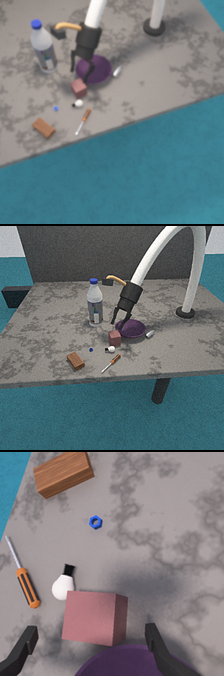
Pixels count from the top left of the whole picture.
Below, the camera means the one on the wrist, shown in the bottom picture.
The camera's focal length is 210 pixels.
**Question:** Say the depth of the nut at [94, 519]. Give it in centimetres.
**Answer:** Somewhere near 23.6 cm.

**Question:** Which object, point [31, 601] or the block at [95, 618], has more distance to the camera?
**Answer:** I'd go with point [31, 601].

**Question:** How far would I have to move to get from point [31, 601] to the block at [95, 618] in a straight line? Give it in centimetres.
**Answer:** They're about 9.3 cm apart.

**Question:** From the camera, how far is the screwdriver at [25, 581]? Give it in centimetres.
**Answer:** Its depth is about 23.5 cm.

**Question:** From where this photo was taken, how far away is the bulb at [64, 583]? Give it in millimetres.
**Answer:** 212 mm.

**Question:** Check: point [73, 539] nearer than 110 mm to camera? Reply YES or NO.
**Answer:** NO.

